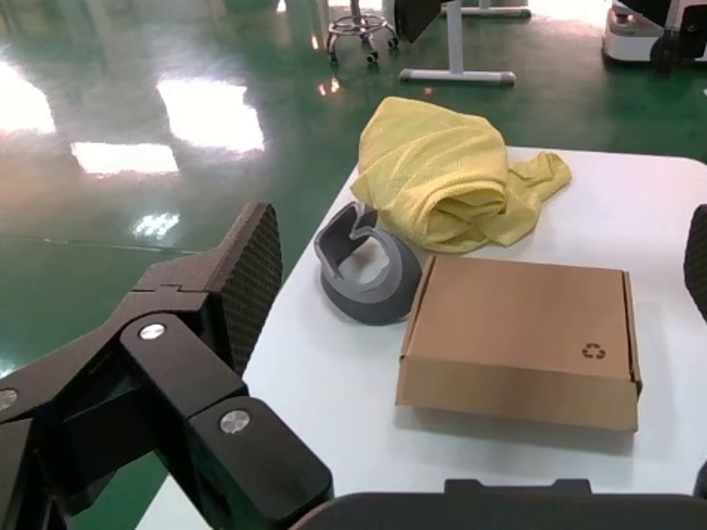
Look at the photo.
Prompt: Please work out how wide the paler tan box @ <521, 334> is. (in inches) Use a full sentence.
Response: Edge to edge, the paler tan box @ <521, 334> spans 9.2 in.

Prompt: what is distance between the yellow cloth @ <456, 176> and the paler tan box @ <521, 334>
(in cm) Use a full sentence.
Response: The straight-line distance between the yellow cloth @ <456, 176> and the paler tan box @ <521, 334> is 31.2 cm.

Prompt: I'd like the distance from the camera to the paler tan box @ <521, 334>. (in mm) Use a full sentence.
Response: The camera is separated from the paler tan box @ <521, 334> by 678 mm.

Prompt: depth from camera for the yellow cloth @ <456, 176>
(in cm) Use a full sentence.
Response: The estimated depth of the yellow cloth @ <456, 176> from the camera is 93.1 cm.

